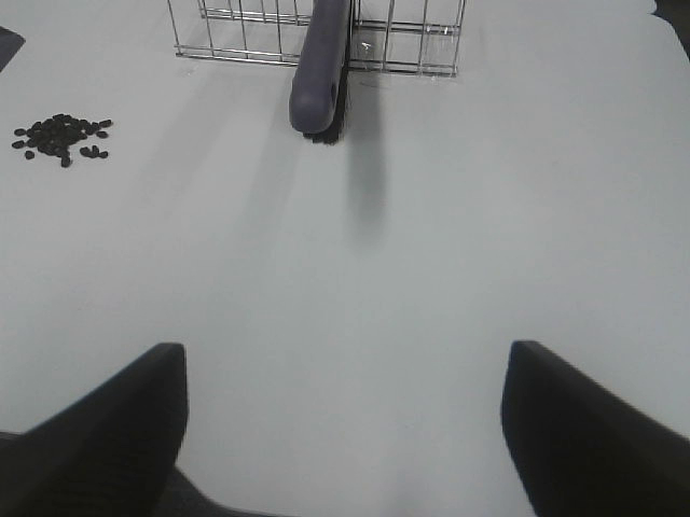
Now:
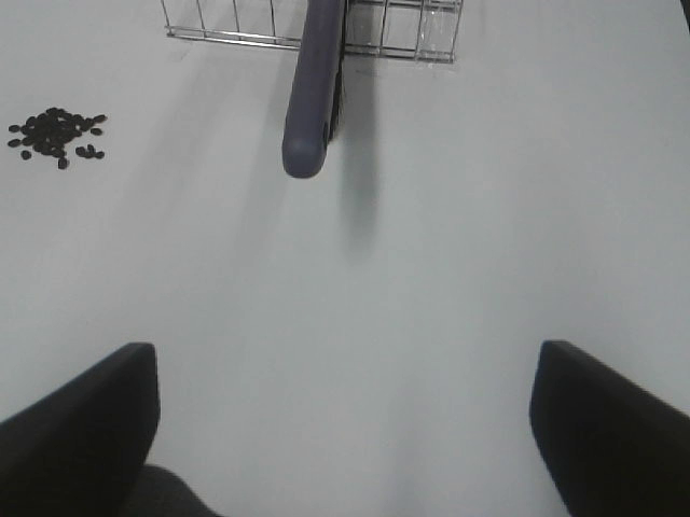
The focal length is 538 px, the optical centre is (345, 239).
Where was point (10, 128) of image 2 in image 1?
[15, 132]
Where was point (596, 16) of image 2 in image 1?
[592, 38]
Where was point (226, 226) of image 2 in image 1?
[230, 218]
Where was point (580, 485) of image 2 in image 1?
on the gripper
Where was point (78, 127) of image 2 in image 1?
[83, 131]
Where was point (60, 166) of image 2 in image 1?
[64, 164]
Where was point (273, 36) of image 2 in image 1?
[279, 53]
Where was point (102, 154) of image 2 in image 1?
[106, 154]
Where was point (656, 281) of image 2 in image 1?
[680, 268]
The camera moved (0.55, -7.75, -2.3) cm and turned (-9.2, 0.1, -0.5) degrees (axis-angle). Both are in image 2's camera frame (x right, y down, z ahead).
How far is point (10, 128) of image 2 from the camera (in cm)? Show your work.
In image 1: (15, 132)
Lens distortion: small
With the camera's turn undone = (15, 132) rotated by (9.2, -0.1, 0.5) degrees = (-1, 35)
Shift in y = 35 - 128 = -93 px
Pixels from centre = 35 - 239 = -204 px
Depth = (focal length * move down - pixels from centre * move ahead) / shift = (538 * (-7.75) - (-204) * (-2.3)) / (-93) = (-4169.5 - 469.2) / (-93) = -4638.7 / (-93) = 49.9 cm
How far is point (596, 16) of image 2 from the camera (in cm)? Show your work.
In image 1: (592, 38)
Lens distortion: small
With the camera's turn undone = (592, 38) rotated by (9.2, -0.1, 0.5) degrees = (612, -65)
Shift in y = -65 - 16 = -81 px
Pixels from centre = -65 - 239 = -304 px
Depth = (focal length * move down - pixels from centre * move ahead) / shift = (538 * (-7.75) - (-304) * (-2.3)) / (-81) = (-4169.5 - 699.2) / (-81) = -4868.7 / (-81) = 60.1 cm
